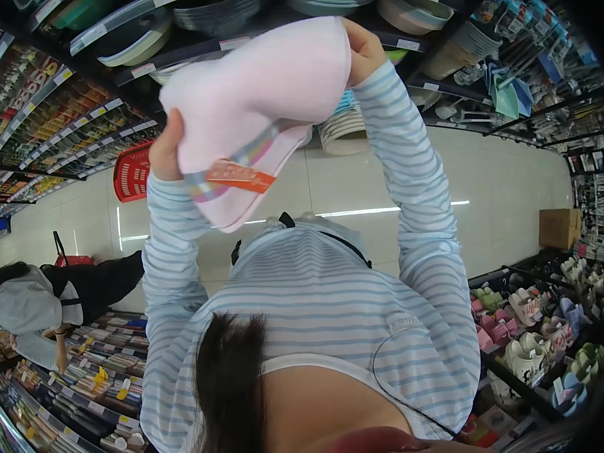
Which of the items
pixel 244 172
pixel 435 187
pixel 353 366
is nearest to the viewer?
pixel 353 366

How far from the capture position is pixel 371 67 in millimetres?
187

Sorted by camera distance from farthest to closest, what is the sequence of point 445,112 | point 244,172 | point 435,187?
point 445,112
point 435,187
point 244,172

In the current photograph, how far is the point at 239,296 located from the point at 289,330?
78 millimetres

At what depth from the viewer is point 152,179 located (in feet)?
0.69

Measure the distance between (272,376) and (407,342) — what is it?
5.00 inches

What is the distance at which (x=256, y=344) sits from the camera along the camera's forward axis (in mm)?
189

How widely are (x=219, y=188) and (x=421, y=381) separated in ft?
0.86

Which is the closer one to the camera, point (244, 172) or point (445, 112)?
point (244, 172)

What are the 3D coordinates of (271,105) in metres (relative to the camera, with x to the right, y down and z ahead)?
(-0.021, -0.090, 0.157)

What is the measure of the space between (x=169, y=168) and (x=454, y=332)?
0.33 metres

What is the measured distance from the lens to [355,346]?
18.6 centimetres

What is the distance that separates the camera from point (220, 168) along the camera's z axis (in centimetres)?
18.7

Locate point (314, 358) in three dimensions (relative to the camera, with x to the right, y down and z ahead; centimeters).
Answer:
(1.3, 11.3, 17.7)

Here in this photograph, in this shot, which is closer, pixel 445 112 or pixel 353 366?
pixel 353 366

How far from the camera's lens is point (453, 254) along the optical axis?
0.27 m

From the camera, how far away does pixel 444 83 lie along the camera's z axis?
0.84m

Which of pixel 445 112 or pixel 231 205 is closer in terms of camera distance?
pixel 231 205

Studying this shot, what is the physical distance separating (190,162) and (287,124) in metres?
0.10

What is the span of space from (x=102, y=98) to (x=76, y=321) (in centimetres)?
94.3

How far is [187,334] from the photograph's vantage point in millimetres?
234

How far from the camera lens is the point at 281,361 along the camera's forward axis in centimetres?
17.5

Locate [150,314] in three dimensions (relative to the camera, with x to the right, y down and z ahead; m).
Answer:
(-0.220, 0.131, 0.272)
